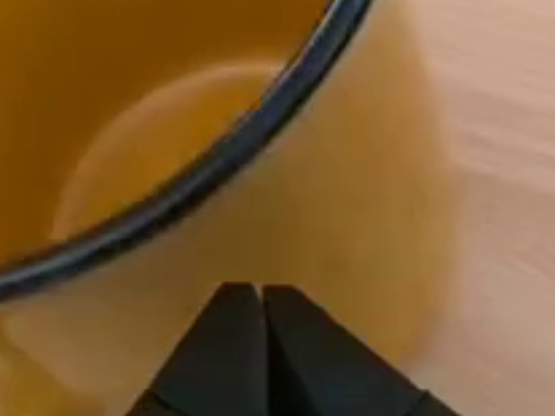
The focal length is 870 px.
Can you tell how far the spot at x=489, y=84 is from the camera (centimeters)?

20.7

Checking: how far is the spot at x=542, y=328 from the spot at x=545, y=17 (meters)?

0.077

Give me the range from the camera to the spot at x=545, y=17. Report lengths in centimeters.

21.1

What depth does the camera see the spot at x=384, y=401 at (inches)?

3.0

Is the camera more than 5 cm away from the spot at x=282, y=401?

Yes.

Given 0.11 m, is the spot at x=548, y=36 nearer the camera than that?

No.

